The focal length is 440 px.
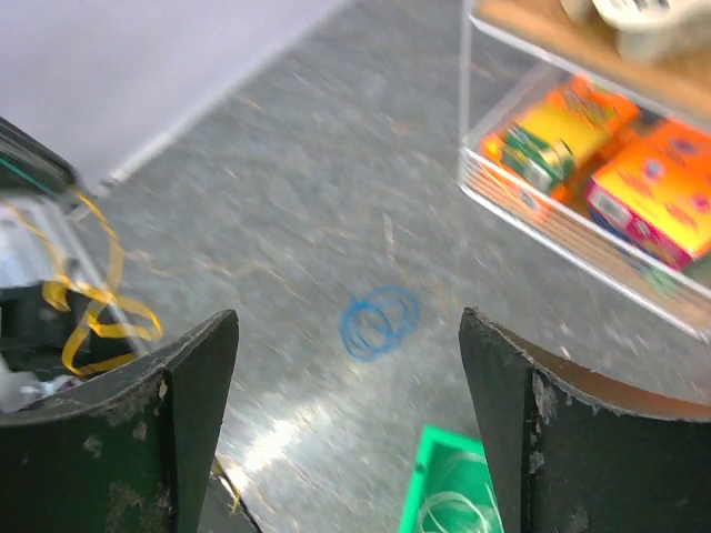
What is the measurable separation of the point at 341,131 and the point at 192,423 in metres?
0.554

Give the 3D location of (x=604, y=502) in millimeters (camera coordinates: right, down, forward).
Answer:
(40, 37, 68)

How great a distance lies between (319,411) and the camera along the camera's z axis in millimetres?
468

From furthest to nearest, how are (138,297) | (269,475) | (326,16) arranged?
(326,16) > (138,297) > (269,475)

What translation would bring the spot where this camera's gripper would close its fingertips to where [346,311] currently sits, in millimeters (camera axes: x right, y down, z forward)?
(-6, 33, 357)

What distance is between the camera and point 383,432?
0.448m

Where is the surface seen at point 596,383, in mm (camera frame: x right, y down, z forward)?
(47, 23, 84)

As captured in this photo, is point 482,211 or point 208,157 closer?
point 482,211

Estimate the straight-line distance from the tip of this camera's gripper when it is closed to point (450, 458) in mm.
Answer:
324

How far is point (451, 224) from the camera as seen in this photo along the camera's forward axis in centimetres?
52.5

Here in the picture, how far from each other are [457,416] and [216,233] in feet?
1.238

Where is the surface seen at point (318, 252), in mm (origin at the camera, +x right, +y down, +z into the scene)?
(-44, -18, 543)

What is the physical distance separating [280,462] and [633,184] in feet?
1.425

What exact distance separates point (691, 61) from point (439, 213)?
296 mm

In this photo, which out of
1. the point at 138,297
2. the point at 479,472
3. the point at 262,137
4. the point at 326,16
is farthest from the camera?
the point at 326,16

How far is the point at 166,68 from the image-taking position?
0.672 meters

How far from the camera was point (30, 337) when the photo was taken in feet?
1.316

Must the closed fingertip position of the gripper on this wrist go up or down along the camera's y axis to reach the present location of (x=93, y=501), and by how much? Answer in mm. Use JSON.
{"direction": "down", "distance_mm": 19}

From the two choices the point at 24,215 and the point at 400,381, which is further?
the point at 24,215

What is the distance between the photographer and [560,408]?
79 mm

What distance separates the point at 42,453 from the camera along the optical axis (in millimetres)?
56

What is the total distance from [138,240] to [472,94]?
0.505 metres

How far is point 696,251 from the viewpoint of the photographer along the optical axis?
1.149 feet

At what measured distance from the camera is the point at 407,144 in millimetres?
582

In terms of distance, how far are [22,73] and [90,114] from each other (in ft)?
0.318

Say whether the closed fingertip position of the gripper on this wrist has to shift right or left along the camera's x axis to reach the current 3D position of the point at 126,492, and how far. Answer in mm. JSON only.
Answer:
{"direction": "left", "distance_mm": 38}

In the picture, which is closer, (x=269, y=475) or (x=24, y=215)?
(x=269, y=475)
